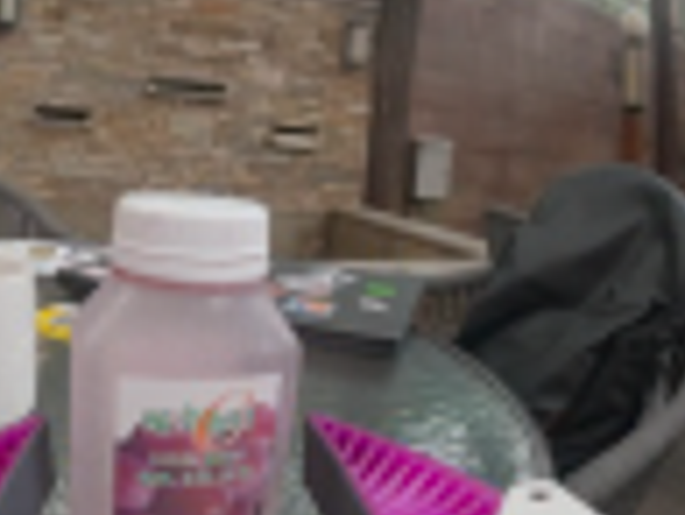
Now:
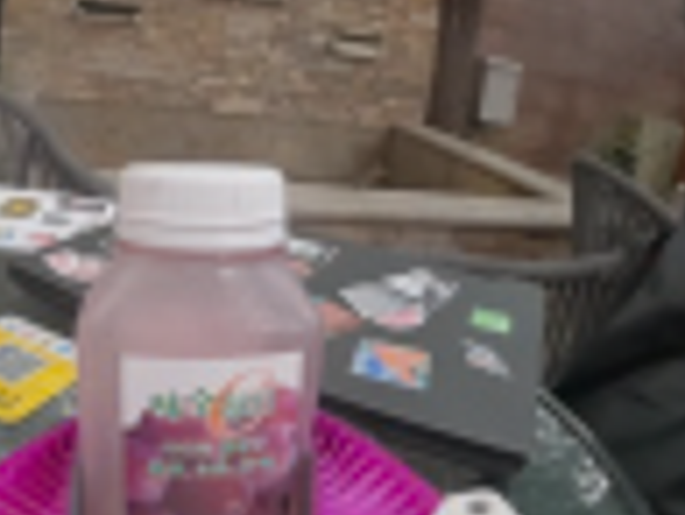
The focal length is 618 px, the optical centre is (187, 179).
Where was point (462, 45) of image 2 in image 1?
[394, 128]
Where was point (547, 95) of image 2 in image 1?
[480, 167]
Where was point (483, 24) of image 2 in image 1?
[413, 106]
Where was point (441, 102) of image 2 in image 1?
[377, 183]
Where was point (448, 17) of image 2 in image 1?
[379, 103]
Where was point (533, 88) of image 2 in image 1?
[465, 162]
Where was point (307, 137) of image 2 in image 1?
hidden
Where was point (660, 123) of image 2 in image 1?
hidden
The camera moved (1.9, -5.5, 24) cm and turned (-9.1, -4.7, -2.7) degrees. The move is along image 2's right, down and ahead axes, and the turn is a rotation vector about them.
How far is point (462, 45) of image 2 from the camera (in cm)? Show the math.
Match in image 1: (394, 128)
Lens distortion: too large to triangulate
Depth ~ 347.9 cm
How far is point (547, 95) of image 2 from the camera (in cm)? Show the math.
Match in image 1: (480, 167)
Lens distortion: too large to triangulate
Depth ~ 380.0 cm
